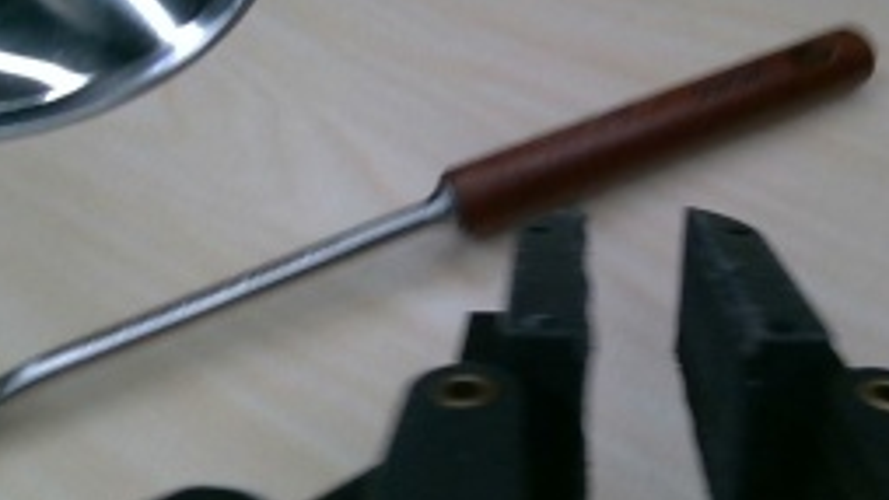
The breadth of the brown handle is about 1.5 cm.
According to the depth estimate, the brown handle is 18.9 cm from the camera.
